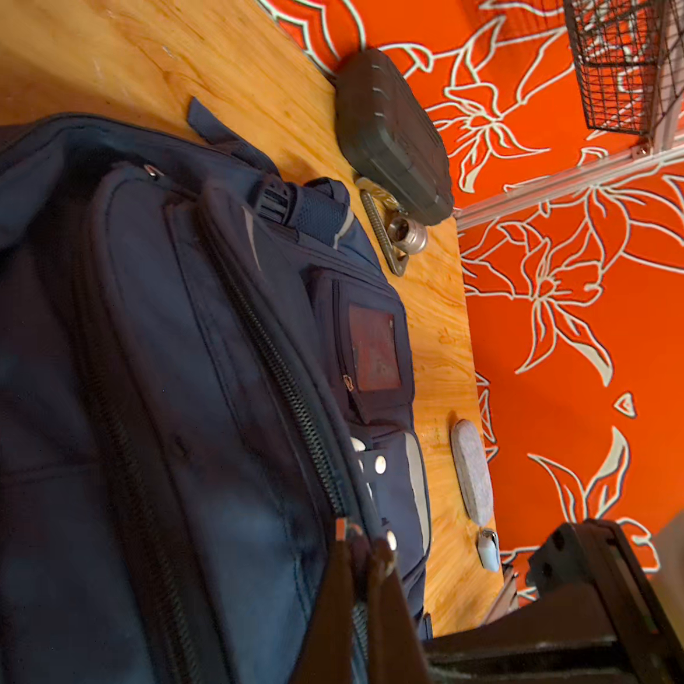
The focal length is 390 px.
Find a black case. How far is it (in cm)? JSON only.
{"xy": [389, 139], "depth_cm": 47.4}
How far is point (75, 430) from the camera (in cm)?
14.1
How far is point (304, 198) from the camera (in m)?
0.299
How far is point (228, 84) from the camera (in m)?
0.354
